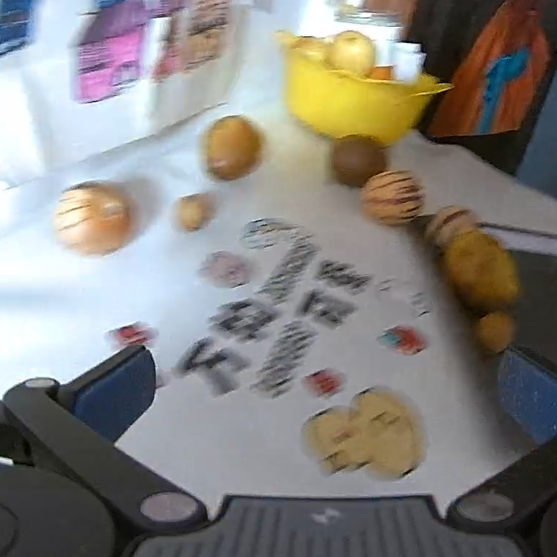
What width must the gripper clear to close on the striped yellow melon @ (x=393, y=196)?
Roughly 5.5 cm.

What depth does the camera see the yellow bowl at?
Roughly 58.7 cm.

